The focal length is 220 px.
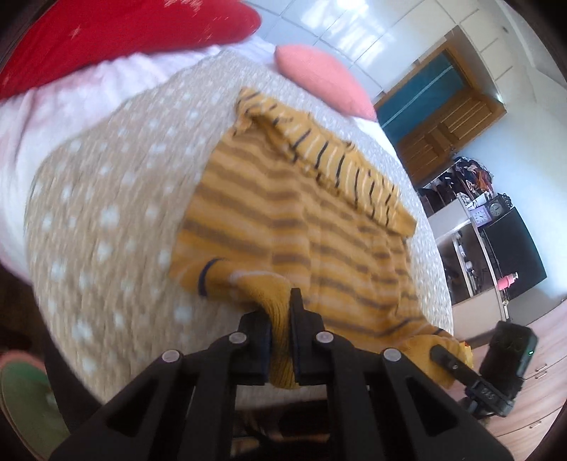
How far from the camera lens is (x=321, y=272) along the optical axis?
0.742 ft

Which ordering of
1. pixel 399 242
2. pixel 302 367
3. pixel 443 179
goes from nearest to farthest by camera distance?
1. pixel 302 367
2. pixel 399 242
3. pixel 443 179

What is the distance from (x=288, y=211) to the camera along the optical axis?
0.759 ft

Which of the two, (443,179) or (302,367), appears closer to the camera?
(302,367)

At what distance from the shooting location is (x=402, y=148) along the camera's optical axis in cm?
310.6

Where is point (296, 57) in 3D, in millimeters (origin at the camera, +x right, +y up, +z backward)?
(47, 556, -507)

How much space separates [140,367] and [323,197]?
0.968 ft

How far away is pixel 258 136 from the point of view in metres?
0.292

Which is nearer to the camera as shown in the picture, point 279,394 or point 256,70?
point 279,394

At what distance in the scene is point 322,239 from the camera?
0.253 metres

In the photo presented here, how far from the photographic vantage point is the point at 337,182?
0.330 m

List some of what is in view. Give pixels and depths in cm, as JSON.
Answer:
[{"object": "small yellow knit sweater", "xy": [319, 227], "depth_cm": 26.1}, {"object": "wooden door", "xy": [443, 124], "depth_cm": 235.5}, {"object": "pink cushion", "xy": [323, 82], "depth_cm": 56.8}]

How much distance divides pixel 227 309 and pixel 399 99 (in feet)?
11.864

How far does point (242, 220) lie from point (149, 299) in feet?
0.357

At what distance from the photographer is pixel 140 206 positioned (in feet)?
0.497

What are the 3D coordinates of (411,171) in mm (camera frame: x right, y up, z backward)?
(2031, 999, -2837)

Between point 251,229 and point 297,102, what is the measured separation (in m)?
0.464

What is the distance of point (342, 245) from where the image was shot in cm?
27.4
